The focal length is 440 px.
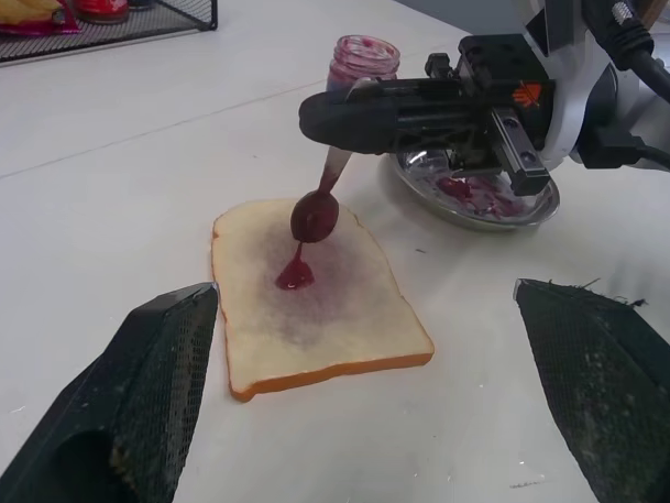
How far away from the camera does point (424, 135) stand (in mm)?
197

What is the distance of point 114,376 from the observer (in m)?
0.063

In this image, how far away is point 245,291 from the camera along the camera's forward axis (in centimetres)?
23.3

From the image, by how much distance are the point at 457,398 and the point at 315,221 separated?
4.77 inches

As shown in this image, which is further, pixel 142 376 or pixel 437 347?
pixel 437 347

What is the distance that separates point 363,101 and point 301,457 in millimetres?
156

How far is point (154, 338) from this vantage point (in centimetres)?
6.9

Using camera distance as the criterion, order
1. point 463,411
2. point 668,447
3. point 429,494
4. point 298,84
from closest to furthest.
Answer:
point 668,447, point 429,494, point 463,411, point 298,84

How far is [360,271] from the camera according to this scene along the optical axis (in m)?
0.260

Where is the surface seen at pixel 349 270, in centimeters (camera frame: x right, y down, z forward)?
(0.8, 1.1, 25.8)

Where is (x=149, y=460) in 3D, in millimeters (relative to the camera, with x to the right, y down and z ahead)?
(-28, 32, 65)

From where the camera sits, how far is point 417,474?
0.621 ft

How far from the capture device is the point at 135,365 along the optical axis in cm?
6.4

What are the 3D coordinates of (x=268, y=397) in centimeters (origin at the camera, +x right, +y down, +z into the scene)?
(-3.1, 6.9, 20.2)

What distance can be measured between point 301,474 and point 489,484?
3.30 inches

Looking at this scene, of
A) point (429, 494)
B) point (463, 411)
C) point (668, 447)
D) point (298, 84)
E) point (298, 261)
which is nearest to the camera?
point (668, 447)

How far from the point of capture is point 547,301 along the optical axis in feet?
0.296

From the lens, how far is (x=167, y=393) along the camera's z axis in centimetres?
7.2

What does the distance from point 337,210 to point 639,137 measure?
0.151 meters

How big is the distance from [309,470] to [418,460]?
0.050m

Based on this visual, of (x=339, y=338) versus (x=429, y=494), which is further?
(x=339, y=338)

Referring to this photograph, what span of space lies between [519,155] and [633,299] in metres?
0.205
